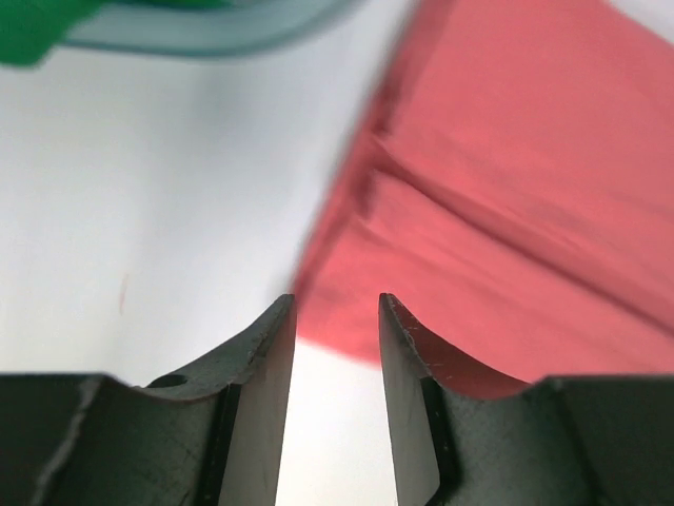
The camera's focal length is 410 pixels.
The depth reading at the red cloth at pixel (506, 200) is 226 mm.
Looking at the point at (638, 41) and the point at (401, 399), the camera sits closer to the point at (401, 399).
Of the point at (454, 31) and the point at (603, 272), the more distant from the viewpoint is the point at (603, 272).
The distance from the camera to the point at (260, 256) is 229 mm.
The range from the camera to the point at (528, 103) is 214 mm.
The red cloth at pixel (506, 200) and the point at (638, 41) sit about 104 mm from each other.
